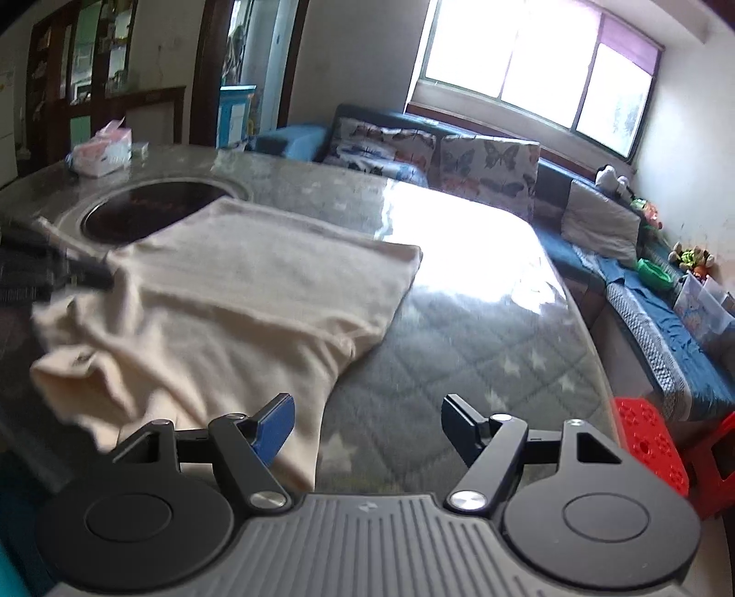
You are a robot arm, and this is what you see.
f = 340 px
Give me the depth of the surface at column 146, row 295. 0.241 metres
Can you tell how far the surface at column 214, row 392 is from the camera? 0.192 metres
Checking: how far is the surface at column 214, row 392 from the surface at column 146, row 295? 0.122 metres
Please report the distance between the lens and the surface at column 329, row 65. 1.736 metres
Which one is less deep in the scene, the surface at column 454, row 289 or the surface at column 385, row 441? the surface at column 385, row 441
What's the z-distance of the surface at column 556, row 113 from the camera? 2.168 metres
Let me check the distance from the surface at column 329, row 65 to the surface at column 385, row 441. 2.307 metres
